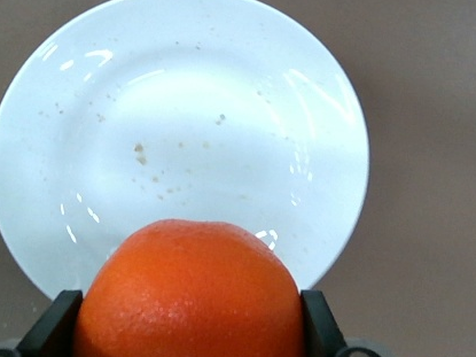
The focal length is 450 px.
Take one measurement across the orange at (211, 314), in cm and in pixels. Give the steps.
Real size ≈ 6.8 cm
Edges: (78, 314), (302, 314)
Size in pixels = 302 − 78 = 224 px
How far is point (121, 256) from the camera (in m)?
0.14
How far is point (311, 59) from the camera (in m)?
0.25
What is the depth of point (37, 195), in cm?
26.6
